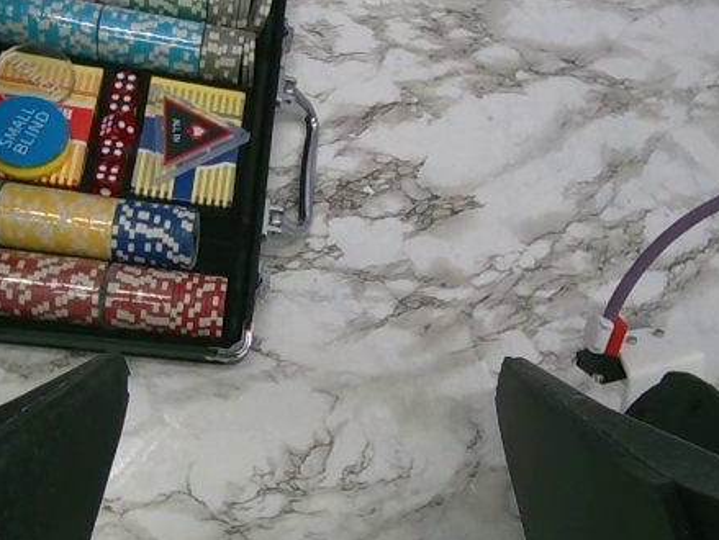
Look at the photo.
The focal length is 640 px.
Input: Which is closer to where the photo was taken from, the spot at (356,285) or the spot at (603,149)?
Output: The spot at (356,285).
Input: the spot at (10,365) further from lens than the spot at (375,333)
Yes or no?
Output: No.
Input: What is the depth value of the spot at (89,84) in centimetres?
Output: 43.0 cm.
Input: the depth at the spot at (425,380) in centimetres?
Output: 44.5 cm.
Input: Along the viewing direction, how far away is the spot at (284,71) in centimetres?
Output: 46.6 cm.
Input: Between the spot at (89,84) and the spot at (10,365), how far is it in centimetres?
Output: 19.3 cm.
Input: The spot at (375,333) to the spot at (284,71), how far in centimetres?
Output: 19.9 cm.
